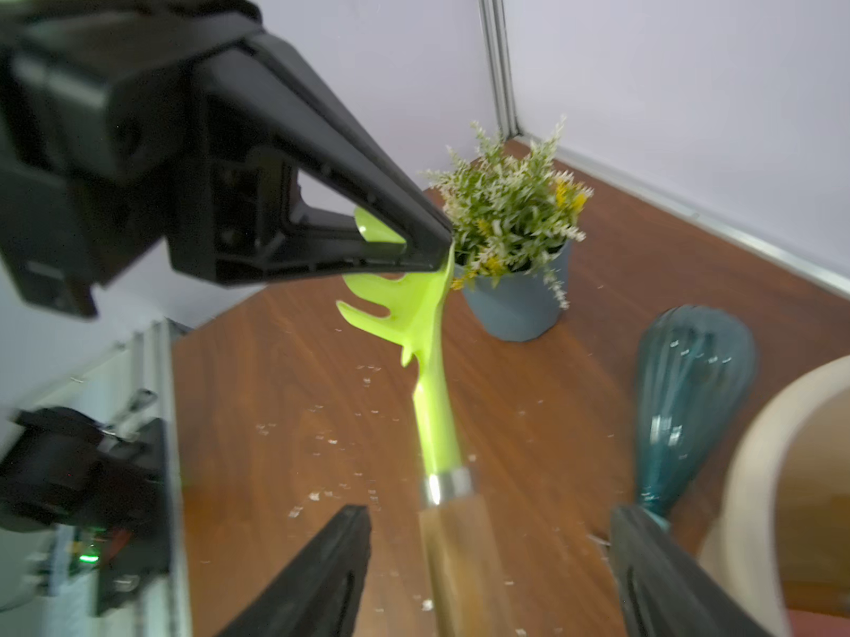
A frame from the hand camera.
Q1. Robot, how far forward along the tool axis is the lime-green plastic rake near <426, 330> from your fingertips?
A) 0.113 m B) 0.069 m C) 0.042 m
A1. B) 0.069 m

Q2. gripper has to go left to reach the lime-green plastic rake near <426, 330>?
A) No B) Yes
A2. B) Yes

